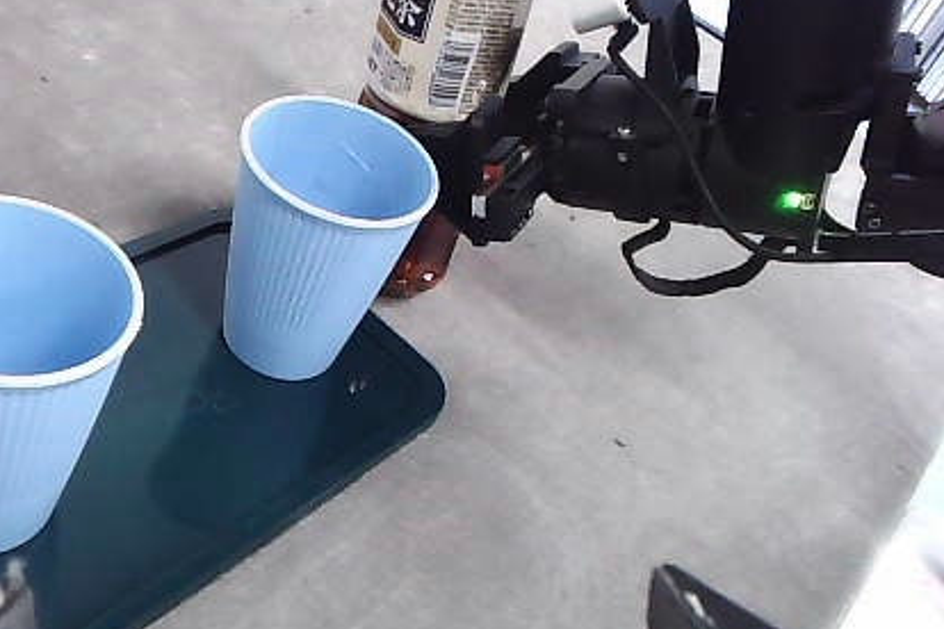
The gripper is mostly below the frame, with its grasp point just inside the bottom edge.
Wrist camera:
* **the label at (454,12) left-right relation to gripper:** right
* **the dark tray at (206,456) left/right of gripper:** left
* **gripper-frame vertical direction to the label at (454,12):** up
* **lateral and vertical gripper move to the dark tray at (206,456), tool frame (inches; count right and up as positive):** (-2.4, -5.0)
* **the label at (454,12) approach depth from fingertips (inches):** 14.7
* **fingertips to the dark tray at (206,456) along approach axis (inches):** 11.7
